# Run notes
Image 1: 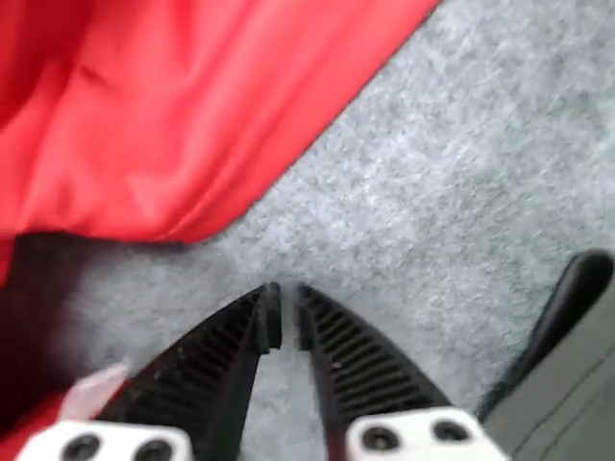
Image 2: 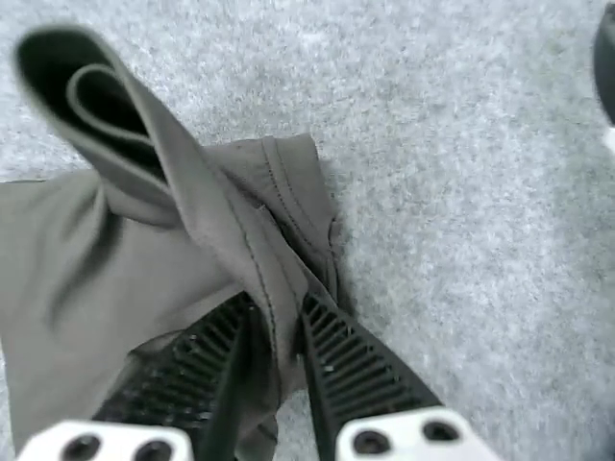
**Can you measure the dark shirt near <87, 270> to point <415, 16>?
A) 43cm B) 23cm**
B) 23cm

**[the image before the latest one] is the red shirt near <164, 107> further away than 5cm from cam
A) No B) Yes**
B) Yes

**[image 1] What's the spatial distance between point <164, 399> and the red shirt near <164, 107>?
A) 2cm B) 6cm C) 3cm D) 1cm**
B) 6cm

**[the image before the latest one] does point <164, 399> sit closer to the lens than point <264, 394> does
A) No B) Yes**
B) Yes

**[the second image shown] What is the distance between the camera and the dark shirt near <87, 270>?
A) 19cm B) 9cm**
A) 19cm

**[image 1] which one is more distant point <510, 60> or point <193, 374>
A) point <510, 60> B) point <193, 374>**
A) point <510, 60>

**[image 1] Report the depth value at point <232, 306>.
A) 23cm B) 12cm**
B) 12cm

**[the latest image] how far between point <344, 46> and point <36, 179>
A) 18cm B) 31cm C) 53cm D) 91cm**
A) 18cm

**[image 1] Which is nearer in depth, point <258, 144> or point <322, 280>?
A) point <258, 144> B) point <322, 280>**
A) point <258, 144>

